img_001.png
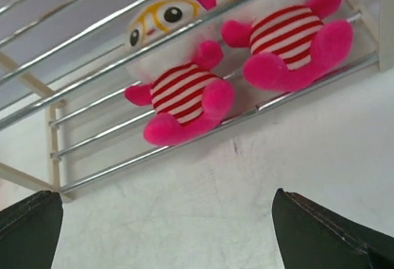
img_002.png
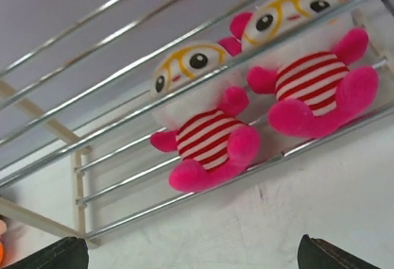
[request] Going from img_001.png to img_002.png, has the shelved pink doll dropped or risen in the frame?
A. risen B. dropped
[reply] B. dropped
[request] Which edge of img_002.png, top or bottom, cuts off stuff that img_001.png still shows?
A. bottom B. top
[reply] A. bottom
